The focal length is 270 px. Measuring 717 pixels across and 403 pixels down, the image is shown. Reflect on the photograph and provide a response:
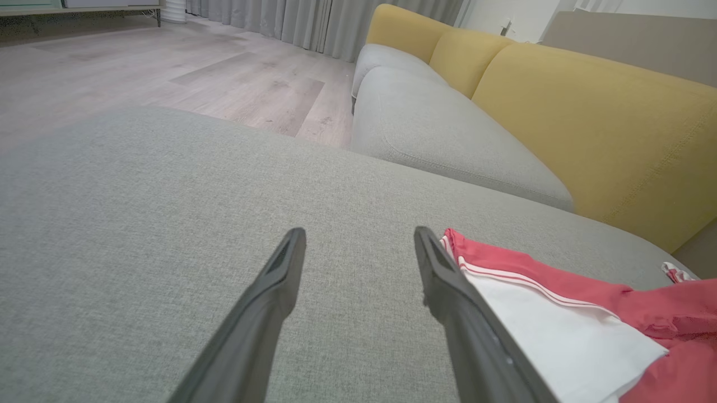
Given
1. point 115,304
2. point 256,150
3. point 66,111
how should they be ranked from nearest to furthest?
point 115,304 → point 256,150 → point 66,111

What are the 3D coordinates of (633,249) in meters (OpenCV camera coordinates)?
(0.468, 0.062, 0.445)

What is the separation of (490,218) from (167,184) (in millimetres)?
376

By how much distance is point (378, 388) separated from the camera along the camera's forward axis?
17.0 centimetres

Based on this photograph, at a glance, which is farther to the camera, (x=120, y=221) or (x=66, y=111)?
(x=66, y=111)

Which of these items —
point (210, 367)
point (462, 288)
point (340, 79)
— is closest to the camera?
point (210, 367)

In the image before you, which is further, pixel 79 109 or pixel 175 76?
pixel 175 76

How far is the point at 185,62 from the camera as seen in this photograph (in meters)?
1.686

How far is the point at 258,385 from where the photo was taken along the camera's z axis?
0.060m

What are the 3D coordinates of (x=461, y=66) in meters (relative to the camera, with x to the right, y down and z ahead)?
(0.668, -0.953, 1.751)

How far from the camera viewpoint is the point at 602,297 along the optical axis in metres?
0.261

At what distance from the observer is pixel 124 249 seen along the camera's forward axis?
0.631 feet

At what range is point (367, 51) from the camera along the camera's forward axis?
2037 mm

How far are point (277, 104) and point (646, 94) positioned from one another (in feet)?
4.949

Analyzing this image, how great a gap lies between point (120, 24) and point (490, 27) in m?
2.916

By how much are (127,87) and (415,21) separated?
7.367 ft

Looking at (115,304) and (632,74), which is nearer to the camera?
(115,304)

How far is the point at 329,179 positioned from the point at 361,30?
3509mm

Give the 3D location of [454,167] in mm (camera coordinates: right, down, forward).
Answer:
(217, -105, 619)

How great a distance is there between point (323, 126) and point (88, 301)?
4.624 ft

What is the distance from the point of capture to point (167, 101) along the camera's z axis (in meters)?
1.207

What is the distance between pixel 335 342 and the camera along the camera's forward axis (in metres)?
0.183

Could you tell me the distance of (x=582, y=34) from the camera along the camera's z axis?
1.268 m
